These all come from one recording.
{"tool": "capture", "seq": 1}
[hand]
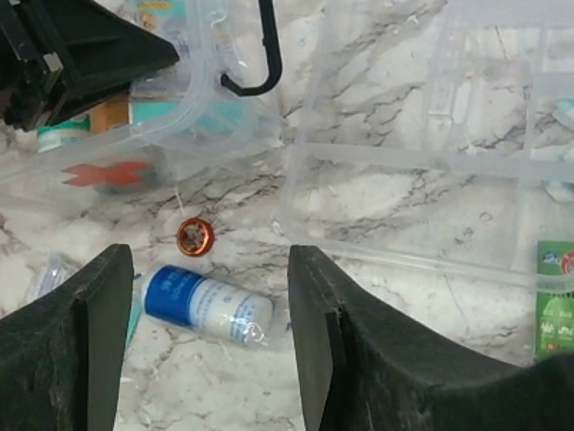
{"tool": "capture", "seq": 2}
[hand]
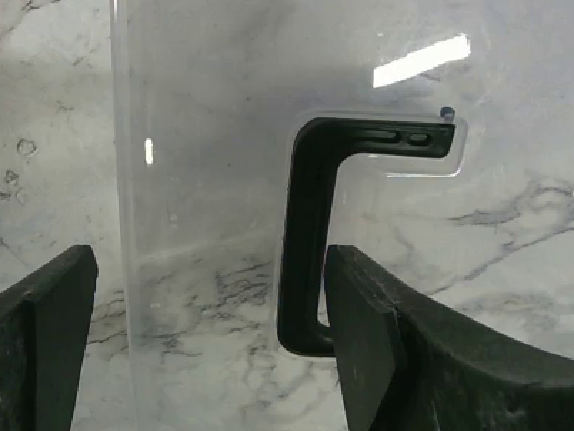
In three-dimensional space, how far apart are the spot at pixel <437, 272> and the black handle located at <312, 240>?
5 cm
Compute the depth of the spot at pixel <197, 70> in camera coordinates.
15 cm
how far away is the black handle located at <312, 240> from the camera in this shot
18 cm
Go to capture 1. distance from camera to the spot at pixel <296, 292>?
14 cm
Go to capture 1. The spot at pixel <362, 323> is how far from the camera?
9 cm
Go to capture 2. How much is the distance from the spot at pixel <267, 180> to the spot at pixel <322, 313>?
5 cm
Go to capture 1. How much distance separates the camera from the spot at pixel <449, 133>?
33 cm
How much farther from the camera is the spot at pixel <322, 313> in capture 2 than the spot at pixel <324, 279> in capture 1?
8 cm
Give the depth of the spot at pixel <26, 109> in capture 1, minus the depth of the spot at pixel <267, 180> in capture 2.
11 cm
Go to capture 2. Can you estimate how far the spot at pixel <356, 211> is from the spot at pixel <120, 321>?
9 cm
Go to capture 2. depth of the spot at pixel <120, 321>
20 cm
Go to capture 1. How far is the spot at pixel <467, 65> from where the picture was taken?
33 cm
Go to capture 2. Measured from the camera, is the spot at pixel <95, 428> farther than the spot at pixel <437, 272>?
Yes
